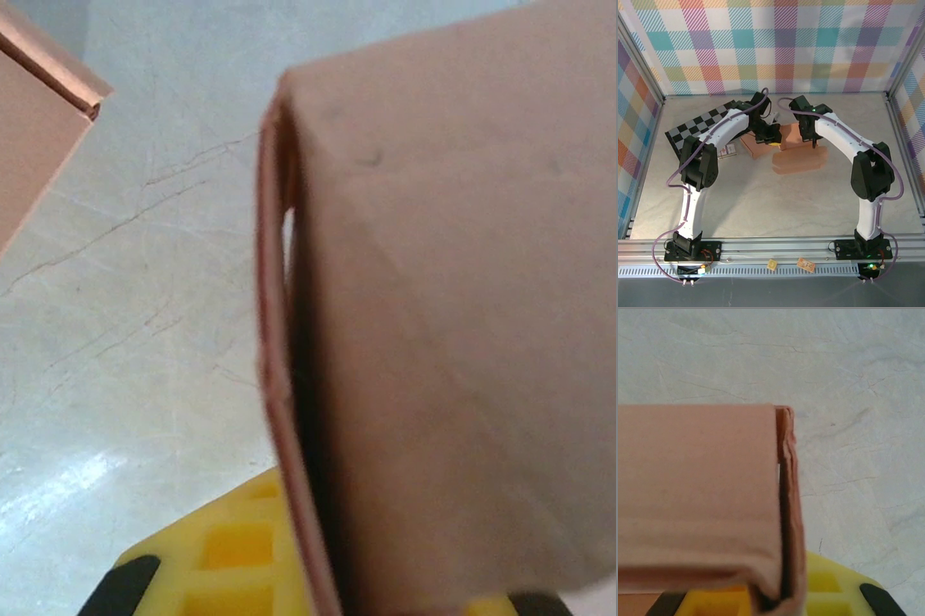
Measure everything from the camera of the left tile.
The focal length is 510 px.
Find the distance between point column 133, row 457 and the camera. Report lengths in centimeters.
17.4 centimeters

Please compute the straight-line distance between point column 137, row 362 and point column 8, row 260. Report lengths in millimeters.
49 millimeters

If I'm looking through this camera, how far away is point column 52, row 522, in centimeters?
16.4 centimeters

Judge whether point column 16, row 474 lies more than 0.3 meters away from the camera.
no

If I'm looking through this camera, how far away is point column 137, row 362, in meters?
0.167 meters

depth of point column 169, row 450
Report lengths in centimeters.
18.2 centimeters

